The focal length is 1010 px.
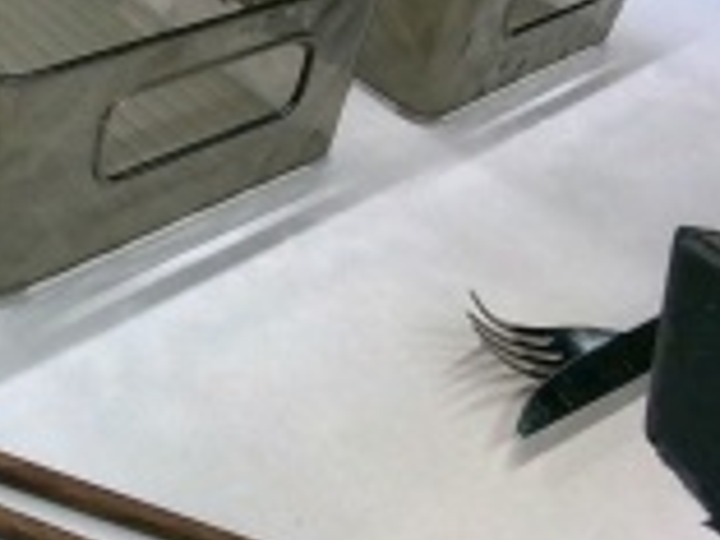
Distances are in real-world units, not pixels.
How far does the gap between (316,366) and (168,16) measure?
0.185 metres

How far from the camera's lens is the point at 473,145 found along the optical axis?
40.2 cm

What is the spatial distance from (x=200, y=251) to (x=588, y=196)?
0.518 feet

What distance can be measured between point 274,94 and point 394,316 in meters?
0.111

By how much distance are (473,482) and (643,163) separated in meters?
0.196

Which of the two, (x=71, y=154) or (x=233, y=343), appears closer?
(x=71, y=154)

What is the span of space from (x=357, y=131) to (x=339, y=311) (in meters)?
0.102

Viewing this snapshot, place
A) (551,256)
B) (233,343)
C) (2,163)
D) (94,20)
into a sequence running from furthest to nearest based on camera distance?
(94,20) → (551,256) → (233,343) → (2,163)

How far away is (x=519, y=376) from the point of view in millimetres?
311

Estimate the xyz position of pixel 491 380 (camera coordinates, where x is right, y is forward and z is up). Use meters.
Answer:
(0.037, 0.306, -0.032)

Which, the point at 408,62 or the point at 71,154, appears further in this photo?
the point at 408,62

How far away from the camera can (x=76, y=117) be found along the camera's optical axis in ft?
0.819

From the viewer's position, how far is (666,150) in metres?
0.436

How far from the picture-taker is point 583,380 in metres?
0.302

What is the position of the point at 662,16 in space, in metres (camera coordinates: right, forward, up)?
(0.152, 0.535, 0.130)

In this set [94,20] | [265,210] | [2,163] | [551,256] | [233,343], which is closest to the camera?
[2,163]

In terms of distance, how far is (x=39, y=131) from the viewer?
24.3cm

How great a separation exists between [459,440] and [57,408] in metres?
0.109

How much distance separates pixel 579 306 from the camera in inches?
13.52

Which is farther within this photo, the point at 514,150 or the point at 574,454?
the point at 514,150

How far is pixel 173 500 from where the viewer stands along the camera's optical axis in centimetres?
24.5

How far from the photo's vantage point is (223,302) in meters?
0.300

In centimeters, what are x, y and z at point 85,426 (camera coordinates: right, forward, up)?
(-7.1, 25.3, -4.0)
